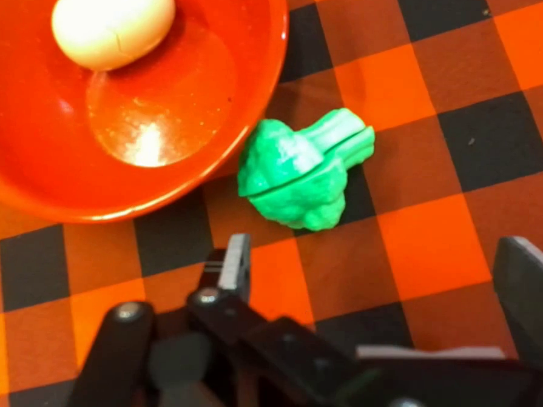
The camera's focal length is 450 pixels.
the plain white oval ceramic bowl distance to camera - plain white oval ceramic bowl not visible
true distance the surface at 274,55 to the surface at 320,4 - 82 mm
pixel of the red bowl - 32,134
green plastic broccoli (x, y) - 295,176
the surface at 539,37 camera range - 205 mm
